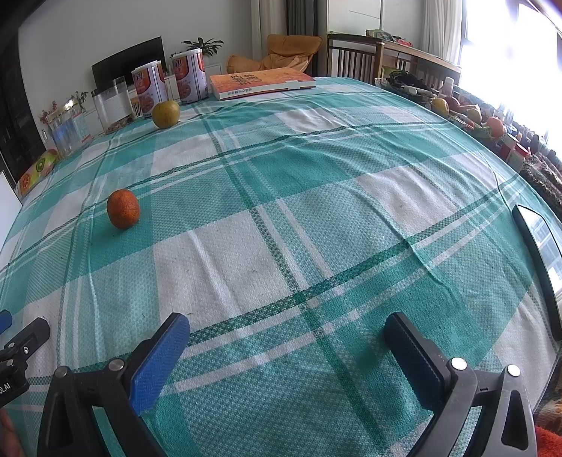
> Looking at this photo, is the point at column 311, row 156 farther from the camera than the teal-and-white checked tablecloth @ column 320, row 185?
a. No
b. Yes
b. Yes
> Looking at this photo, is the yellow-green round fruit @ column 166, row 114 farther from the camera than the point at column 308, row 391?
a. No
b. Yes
b. Yes
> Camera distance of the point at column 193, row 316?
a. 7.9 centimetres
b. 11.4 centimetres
b. 11.4 centimetres
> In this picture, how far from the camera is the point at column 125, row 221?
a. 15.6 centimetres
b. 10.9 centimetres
a. 15.6 centimetres
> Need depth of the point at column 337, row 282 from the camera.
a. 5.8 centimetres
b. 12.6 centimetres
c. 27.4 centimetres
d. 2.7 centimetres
b. 12.6 centimetres
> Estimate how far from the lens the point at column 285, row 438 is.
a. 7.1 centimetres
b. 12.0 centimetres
a. 7.1 centimetres
